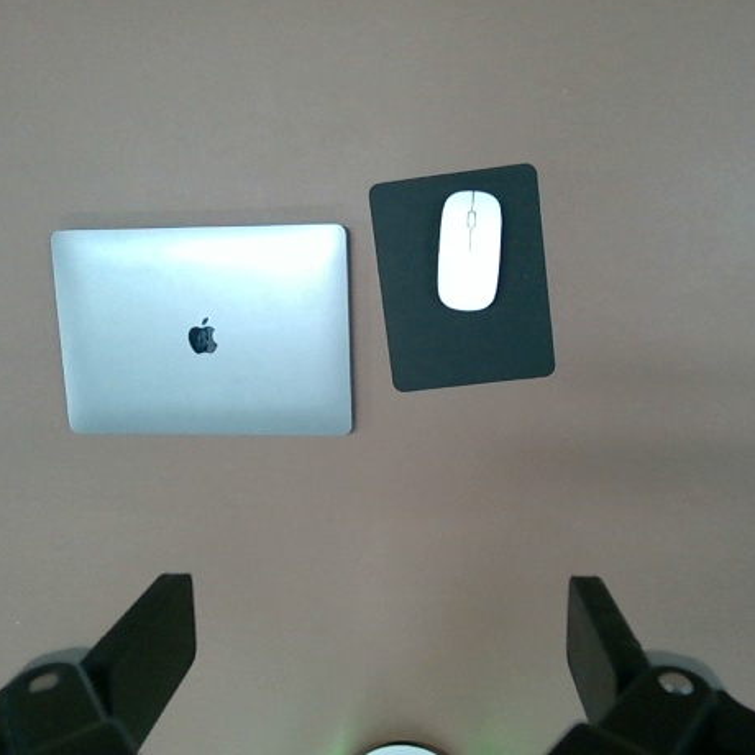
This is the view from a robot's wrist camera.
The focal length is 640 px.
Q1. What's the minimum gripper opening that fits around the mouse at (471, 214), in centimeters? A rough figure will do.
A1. approx. 6 centimeters

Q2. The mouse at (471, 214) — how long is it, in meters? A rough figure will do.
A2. approx. 0.11 meters

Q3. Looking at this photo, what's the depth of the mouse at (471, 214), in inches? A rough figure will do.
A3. approx. 24 inches

